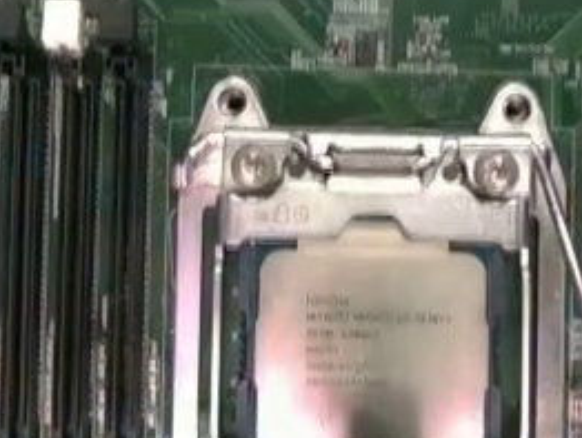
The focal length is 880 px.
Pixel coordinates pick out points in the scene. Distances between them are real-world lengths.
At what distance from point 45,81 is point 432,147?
2.97 inches

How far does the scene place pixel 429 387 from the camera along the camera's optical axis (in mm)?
169

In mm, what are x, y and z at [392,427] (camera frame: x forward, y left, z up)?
(169, -19, -39)

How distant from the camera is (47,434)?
17.7 centimetres

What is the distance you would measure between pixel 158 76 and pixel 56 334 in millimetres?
54

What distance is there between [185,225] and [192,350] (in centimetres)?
2.4

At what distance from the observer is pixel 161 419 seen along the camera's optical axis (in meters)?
0.177

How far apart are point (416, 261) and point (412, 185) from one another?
1.4 centimetres

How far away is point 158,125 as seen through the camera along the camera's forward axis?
0.174 meters

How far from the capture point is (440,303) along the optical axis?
0.550 ft

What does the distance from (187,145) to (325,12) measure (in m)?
0.038

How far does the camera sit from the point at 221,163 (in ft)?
0.562

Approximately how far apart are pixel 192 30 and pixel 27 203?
0.152 feet

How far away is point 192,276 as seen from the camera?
0.174m

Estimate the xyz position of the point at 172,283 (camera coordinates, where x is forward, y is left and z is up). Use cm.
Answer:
(17.5, 2.3, -1.2)

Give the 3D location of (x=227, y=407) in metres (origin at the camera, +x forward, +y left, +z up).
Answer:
(0.175, 0.012, -0.036)

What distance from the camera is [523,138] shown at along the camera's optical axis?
0.553 ft

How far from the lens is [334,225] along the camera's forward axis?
16.8 centimetres
